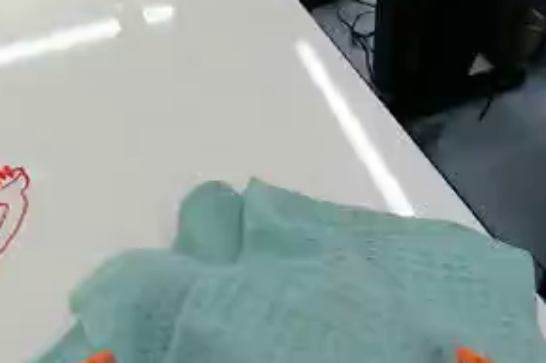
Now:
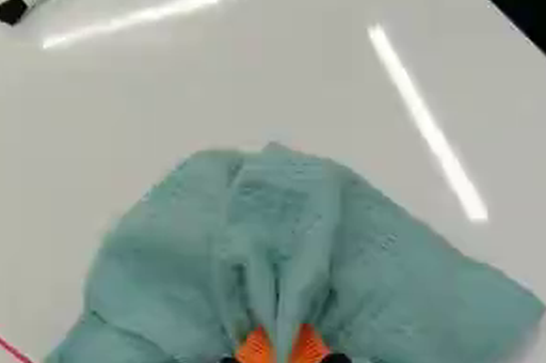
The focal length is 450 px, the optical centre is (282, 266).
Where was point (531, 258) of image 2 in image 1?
[267, 157]
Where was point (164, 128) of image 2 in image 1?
[1, 82]
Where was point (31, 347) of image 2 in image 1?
out of view
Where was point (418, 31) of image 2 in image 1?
[222, 3]
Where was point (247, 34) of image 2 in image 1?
[84, 9]
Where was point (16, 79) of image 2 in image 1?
out of view
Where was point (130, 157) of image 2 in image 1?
out of view
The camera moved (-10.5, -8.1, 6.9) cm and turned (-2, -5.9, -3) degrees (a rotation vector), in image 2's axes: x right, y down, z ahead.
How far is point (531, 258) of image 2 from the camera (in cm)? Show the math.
Match in image 1: (267, 157)
Lens distortion: small
Corrected for the turn = (267, 157) rotated by (2, 5.9, 3) degrees = (320, 140)
Disparity in x = 320 - 531 = -211 px
Pixels from centre = 320 - 282 = 38 px
Depth = (focal length × move right - pixels from centre × move ahead) / disparity = (450 × (-10.5) - 38 × 6.9) / (-211) = (-4725 - 262.2) / (-211) = -4987.2 / (-211) = 23.6 cm
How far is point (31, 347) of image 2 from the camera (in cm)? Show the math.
Match in image 1: out of view, so can't triangulate
Depth ≈ 24.9 cm
